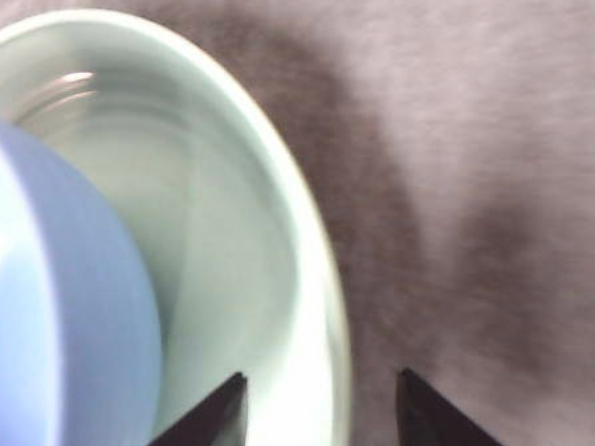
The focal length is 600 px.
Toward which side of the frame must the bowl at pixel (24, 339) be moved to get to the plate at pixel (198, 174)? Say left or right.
right
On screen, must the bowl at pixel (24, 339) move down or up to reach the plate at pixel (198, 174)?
up
